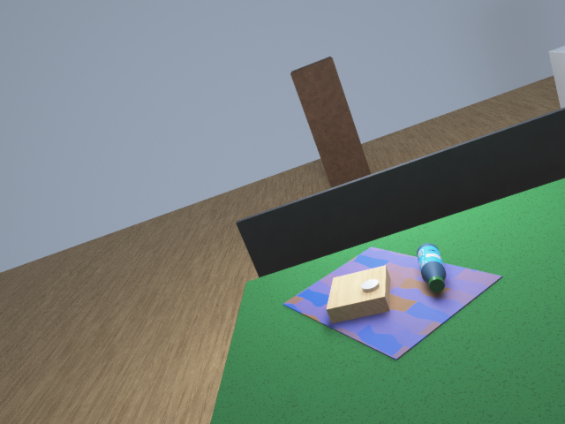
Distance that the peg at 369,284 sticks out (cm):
0.9
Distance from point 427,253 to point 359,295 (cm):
17.9
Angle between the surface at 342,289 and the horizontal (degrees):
0
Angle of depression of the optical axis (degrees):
16
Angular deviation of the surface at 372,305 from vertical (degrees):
0
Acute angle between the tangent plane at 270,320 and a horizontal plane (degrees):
0
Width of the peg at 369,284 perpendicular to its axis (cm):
3.8
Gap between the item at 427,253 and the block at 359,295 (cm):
7.1
